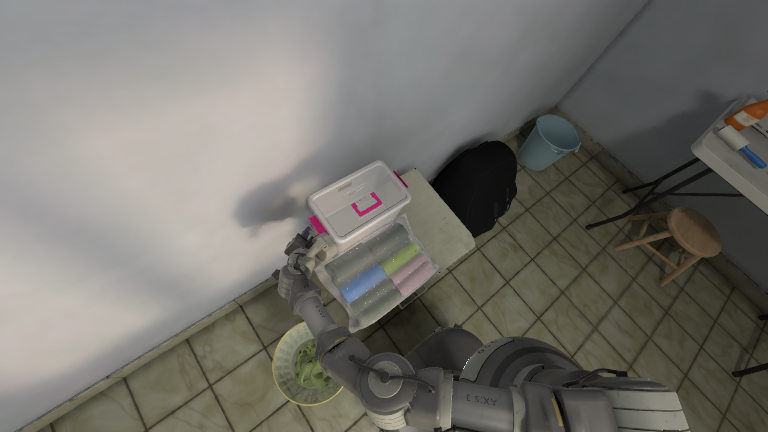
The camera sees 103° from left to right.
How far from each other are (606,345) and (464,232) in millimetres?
1088

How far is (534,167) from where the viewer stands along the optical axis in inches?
79.16

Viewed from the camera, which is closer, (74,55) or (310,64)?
(74,55)

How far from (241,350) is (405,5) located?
52.62 inches

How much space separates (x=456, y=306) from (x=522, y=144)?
1270mm

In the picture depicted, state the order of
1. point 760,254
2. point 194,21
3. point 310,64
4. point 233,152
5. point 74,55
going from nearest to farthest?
point 74,55, point 194,21, point 310,64, point 233,152, point 760,254

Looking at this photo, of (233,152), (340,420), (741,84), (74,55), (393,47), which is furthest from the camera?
(741,84)

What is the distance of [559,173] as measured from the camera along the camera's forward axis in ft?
6.80

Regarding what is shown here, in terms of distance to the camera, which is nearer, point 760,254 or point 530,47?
point 530,47

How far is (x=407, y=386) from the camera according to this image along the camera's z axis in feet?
1.59

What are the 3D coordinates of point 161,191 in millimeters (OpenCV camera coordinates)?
(-420, -46, 581)

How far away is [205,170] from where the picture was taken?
0.61 meters

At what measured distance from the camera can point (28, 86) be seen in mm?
344

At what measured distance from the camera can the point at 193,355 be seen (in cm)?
123.5

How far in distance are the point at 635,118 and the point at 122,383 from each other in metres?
2.92

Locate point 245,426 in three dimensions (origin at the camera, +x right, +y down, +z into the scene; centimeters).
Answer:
(-52.4, 79.7, 116.6)

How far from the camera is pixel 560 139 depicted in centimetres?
199.4

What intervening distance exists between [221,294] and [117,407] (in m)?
0.55

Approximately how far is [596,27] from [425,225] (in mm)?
1253

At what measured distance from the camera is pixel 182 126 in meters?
0.50

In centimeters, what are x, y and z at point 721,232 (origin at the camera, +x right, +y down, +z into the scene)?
(201.9, 9.9, 184.1)

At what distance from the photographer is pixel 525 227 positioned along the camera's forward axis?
5.973 ft

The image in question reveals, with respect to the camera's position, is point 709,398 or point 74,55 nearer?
point 74,55
